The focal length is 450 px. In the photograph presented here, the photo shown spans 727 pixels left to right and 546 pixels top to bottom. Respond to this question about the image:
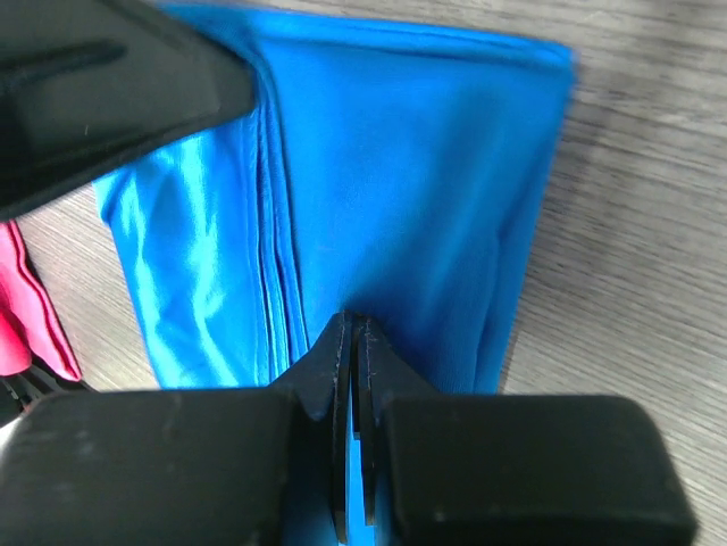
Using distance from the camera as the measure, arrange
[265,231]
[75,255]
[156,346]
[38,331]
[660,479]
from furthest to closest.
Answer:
[38,331], [75,255], [156,346], [265,231], [660,479]

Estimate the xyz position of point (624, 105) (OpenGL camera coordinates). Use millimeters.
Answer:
(52, 34, -89)

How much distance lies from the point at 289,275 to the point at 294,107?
5.4 centimetres

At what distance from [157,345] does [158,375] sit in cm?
2.1

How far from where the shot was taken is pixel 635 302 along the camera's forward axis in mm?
104

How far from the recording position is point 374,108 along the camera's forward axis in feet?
0.367

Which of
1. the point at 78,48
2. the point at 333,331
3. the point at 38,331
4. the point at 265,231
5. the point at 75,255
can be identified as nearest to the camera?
the point at 78,48

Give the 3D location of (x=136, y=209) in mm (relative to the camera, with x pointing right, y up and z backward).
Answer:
(-93, 25, -180)

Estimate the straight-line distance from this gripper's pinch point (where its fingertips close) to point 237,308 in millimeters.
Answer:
52

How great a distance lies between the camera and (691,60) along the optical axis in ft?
0.265

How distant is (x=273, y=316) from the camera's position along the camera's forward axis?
162mm

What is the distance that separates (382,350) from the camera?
10.7cm

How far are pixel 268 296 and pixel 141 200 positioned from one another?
6.7 cm

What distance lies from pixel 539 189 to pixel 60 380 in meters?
0.416

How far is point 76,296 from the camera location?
278mm

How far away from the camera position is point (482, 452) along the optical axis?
31 mm

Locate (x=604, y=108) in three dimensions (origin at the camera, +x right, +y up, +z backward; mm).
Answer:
(49, 34, -91)

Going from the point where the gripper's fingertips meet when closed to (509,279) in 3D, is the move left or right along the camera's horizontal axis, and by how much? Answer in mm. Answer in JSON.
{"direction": "right", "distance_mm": 40}

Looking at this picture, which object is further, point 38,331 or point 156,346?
point 38,331

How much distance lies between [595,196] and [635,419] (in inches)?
3.08

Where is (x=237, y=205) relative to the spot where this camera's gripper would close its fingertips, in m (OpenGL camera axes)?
(-0.040, 0.041, -0.001)

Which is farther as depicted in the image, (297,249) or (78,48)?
(297,249)

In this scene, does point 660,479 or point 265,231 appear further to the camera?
point 265,231

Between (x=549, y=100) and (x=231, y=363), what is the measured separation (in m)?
0.153

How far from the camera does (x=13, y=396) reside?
40.4cm

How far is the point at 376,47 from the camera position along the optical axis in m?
0.108

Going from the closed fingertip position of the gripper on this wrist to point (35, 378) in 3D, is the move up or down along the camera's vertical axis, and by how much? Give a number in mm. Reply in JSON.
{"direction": "down", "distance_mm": 77}
